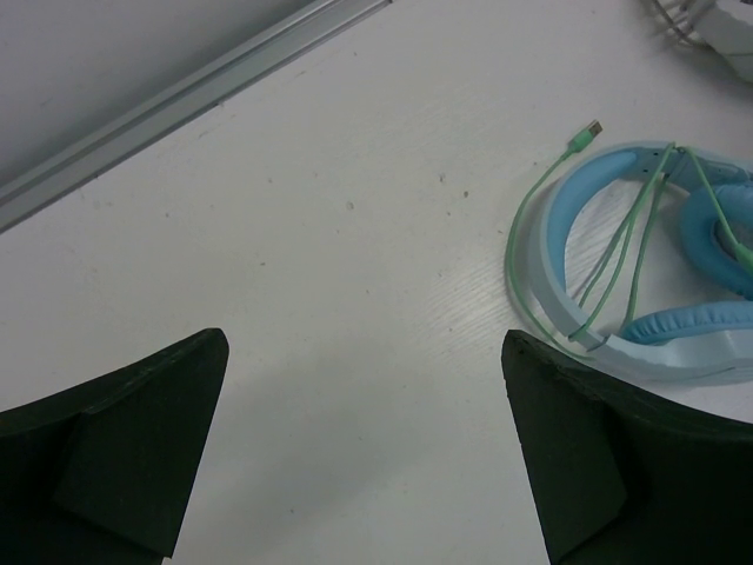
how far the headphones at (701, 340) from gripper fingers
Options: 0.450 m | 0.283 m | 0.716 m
0.283 m
